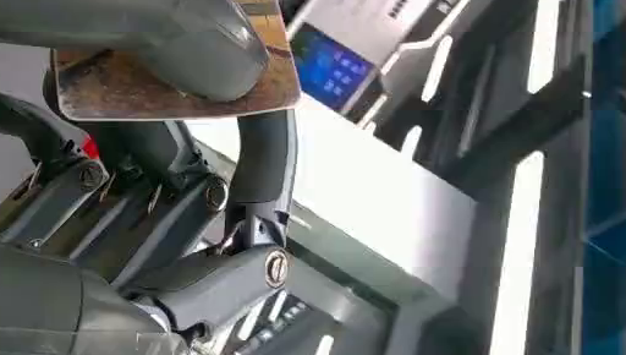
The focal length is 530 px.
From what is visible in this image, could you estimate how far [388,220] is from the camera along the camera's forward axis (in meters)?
3.411

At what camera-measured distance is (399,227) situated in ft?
11.155

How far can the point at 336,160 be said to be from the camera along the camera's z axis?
3.582 m

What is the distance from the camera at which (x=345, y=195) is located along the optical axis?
3.467 m

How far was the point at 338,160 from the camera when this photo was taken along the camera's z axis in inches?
141.06
